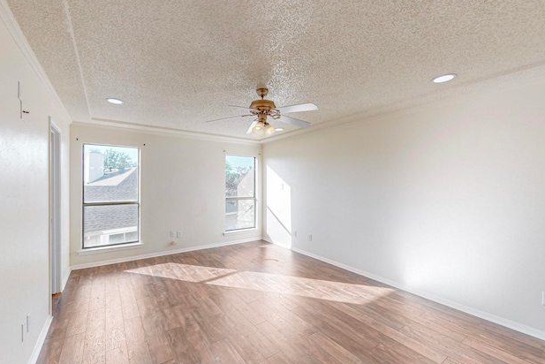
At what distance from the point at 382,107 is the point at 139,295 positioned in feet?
13.5

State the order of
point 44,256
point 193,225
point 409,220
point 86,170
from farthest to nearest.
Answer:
point 193,225, point 86,170, point 409,220, point 44,256

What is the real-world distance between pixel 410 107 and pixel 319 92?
138 cm

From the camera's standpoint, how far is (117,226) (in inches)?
174

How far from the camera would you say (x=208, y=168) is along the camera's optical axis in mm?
5399

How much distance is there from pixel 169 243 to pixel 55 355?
2895mm

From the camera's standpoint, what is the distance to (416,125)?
3.25 m

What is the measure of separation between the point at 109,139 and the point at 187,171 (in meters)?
1.50

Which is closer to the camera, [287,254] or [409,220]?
[409,220]

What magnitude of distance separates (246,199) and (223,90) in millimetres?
3705

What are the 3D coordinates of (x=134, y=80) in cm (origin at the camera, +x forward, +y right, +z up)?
(250, -144, 105)

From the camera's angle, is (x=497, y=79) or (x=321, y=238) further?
(x=321, y=238)

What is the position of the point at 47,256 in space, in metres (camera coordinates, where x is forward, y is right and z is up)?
(2.44, -2.30, -0.76)

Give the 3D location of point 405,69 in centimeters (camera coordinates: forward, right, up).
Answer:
(224, 124, 104)

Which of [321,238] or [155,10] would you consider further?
[321,238]

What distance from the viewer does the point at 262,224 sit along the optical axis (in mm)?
6243

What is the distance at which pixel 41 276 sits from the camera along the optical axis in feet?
7.30

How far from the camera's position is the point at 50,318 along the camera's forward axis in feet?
8.18

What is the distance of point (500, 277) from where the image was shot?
101 inches

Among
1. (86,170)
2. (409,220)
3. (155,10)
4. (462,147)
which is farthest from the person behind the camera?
(86,170)

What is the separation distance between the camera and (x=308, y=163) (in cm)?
489

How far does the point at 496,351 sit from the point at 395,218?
5.52 ft

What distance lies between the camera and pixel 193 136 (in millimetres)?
5145
